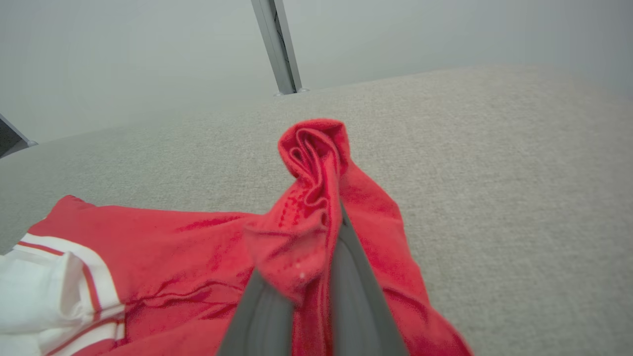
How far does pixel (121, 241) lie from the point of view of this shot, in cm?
approx. 16.3 centimetres

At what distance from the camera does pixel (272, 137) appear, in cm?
approx. 25.9 centimetres

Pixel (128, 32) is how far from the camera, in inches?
approx. 21.9 inches

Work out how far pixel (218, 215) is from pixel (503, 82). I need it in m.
approx. 0.332 metres

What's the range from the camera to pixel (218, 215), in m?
approx. 0.171 metres

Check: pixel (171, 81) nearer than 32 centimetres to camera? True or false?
false

